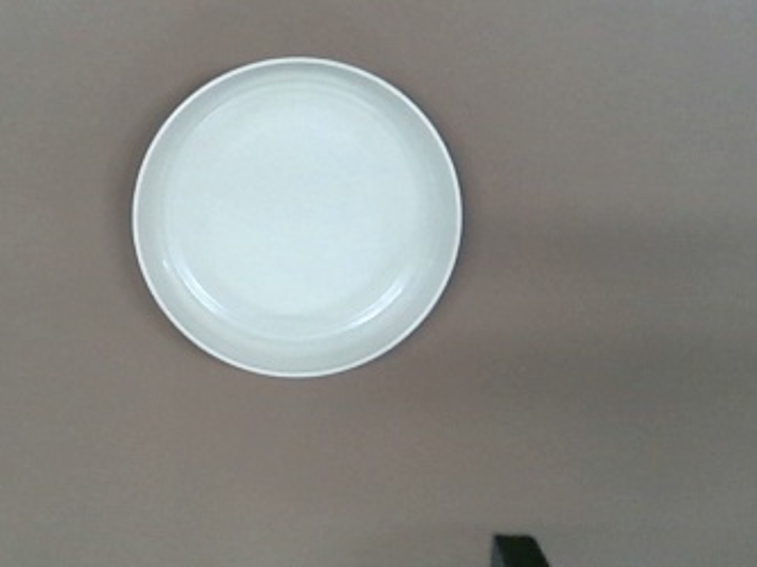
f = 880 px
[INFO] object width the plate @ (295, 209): 0.20 meters.
